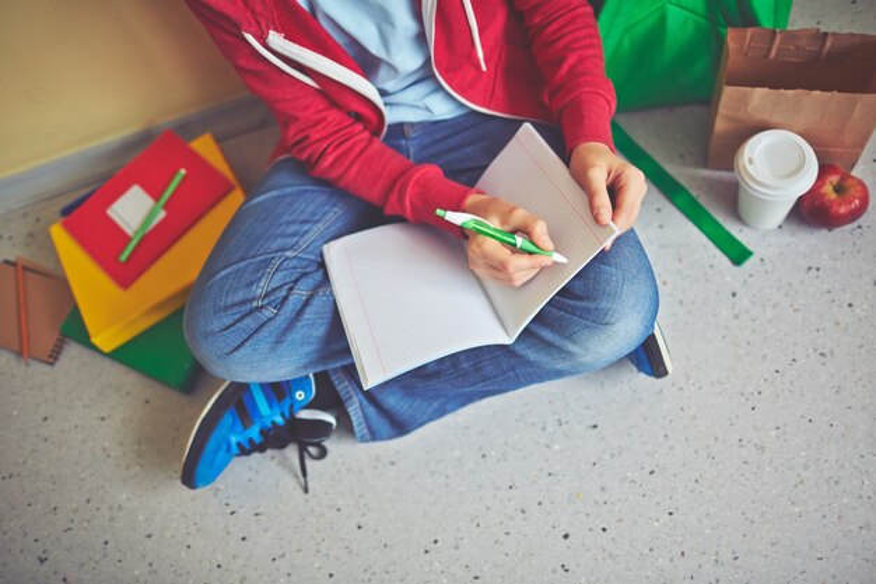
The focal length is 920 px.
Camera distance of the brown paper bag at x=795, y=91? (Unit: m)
1.108 m or so.
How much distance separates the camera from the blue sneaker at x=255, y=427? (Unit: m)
Maybe 1.146 m.
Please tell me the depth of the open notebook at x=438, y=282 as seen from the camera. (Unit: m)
The camera is 1.044 m from the open notebook at x=438, y=282.
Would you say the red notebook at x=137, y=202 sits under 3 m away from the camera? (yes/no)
Yes.
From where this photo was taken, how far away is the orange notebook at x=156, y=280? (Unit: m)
Its depth is about 1.259 m.
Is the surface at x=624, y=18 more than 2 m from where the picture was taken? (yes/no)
No.
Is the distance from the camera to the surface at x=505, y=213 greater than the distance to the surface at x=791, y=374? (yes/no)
No.
